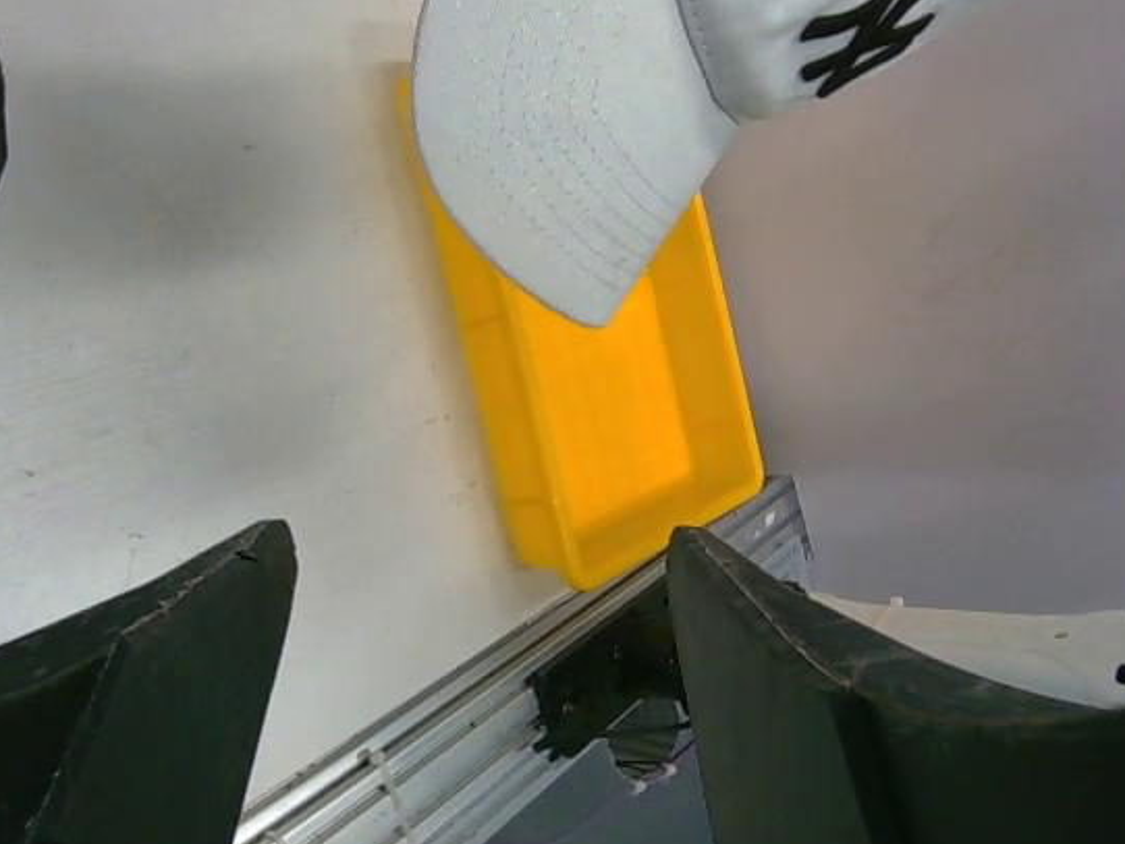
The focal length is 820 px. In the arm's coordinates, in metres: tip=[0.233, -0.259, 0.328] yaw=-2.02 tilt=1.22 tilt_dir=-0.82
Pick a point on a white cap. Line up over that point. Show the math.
White cap: pixel (590, 79)
Spot straight below the gripper: (24, 575)
Error right in the picture ≈ 0.056 m
Error up in the picture ≈ 0.131 m
Picture right, in the arm's axes = (cos(yaw), sin(yaw)) = (cos(-2.02), sin(-2.02)) = (-0.434, -0.901)
Picture up, in the arm's axes = (-sin(yaw), cos(yaw)) = (0.901, -0.434)
Move = error right × picture right + error up × picture up = 0.056 × (-0.434, -0.901) + 0.131 × (0.901, -0.434) = (0.094, -0.107) m
New position = tip + move = (0.233, -0.259) + (0.094, -0.107) = (0.327, -0.366) m
Length of the move = √(0.094² + (-0.107)²) = 0.142 m
Already lined up (within 0.02 m)? 0.142 ≥ 0.02, so no
